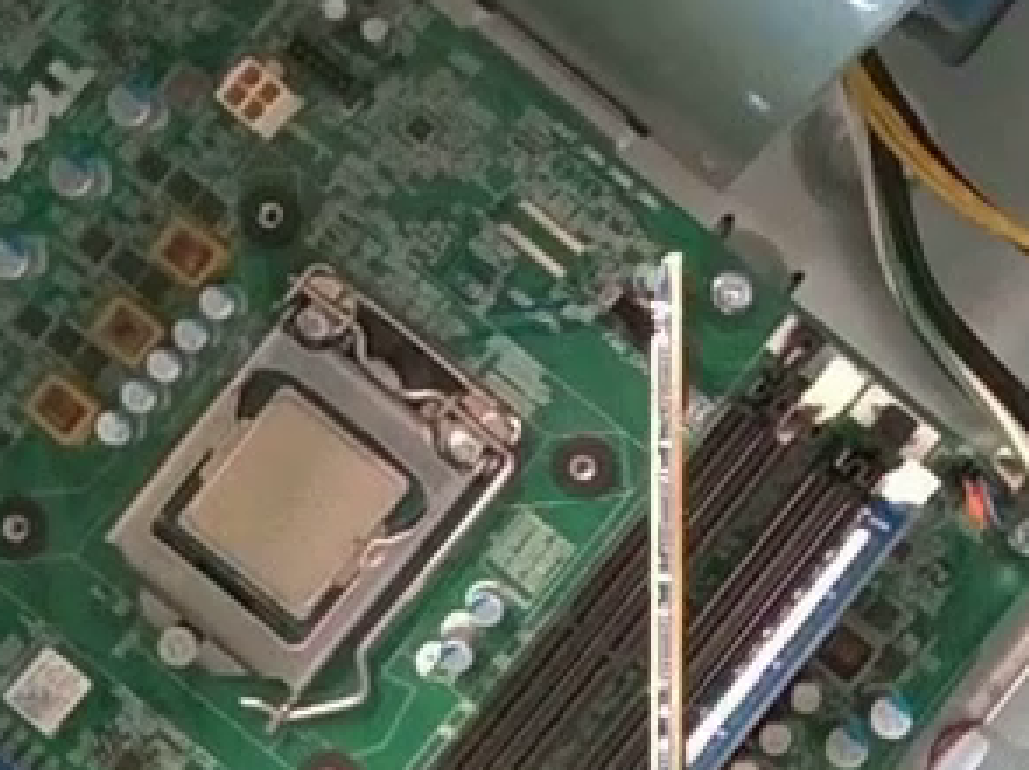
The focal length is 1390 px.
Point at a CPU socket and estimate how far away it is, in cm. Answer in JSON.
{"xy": [337, 467], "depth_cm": 25.4}
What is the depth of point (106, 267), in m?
0.259
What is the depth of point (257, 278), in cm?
26.0
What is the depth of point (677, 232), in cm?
26.3
